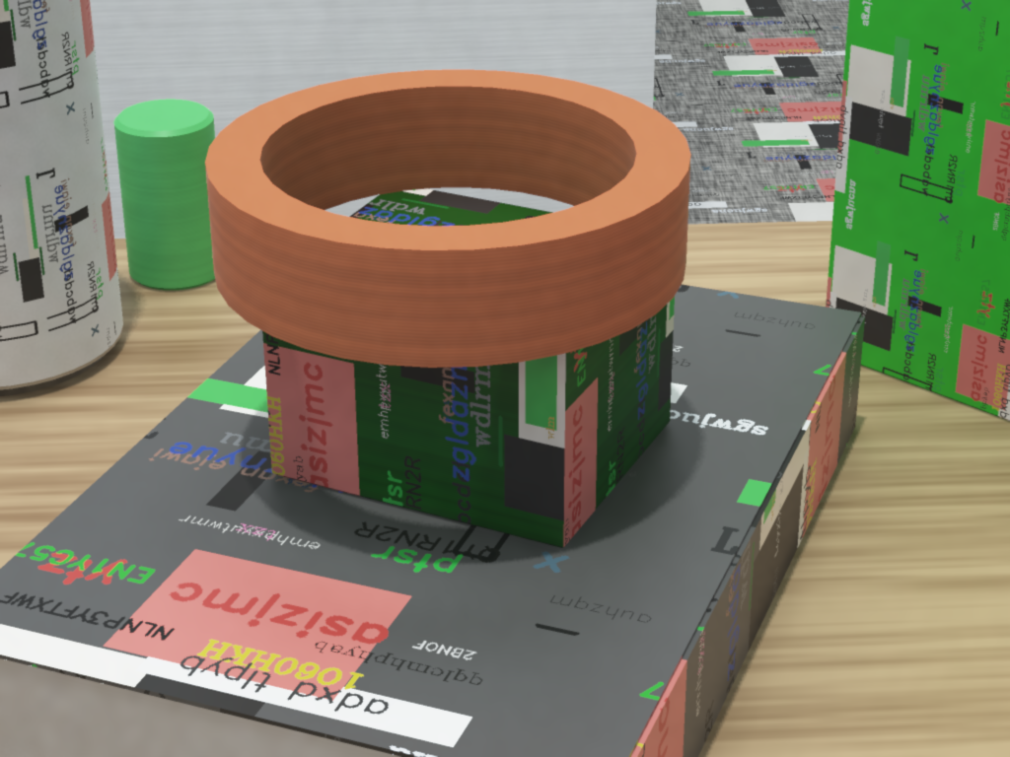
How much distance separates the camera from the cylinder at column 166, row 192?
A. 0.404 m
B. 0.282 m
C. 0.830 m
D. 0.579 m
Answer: D
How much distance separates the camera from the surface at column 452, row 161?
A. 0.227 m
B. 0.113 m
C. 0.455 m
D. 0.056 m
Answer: C
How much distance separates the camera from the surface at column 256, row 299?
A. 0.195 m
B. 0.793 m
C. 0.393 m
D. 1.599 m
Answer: C
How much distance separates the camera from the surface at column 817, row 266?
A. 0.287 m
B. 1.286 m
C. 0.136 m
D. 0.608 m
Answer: D
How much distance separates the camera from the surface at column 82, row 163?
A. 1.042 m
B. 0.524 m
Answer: B
